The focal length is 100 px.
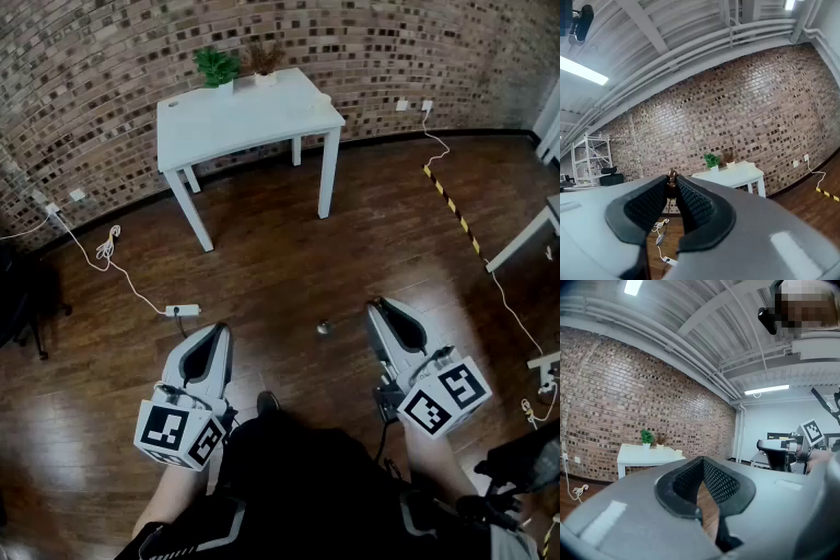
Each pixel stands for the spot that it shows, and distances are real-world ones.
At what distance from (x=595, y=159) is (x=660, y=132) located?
1725 mm

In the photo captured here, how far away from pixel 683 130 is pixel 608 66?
6.192 ft

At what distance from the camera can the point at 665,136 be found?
1.634 metres

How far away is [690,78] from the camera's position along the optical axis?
1.598m

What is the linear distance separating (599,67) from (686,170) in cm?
246.5

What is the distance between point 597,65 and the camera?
0.860 metres

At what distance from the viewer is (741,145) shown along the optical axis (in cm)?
148.0

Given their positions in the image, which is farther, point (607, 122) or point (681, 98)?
point (607, 122)

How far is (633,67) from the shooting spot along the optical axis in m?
1.346

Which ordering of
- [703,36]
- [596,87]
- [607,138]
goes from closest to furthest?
1. [703,36]
2. [596,87]
3. [607,138]

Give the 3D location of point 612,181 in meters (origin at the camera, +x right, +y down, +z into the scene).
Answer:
(-1.544, 0.831, 1.351)

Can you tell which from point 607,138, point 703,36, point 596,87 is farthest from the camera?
point 607,138

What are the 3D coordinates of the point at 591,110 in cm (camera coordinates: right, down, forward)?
(-241.3, -62.6, 134.8)

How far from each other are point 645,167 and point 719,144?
137.5cm

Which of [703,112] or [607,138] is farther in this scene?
[607,138]

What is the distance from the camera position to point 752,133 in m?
1.460

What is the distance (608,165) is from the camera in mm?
1736

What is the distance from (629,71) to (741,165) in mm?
2564

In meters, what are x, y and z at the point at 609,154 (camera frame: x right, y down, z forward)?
(-2.098, 0.420, 1.754)

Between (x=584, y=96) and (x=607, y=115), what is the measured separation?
799 millimetres

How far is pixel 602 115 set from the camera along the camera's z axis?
1906 mm

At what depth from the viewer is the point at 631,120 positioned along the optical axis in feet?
5.724

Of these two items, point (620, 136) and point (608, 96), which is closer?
point (608, 96)
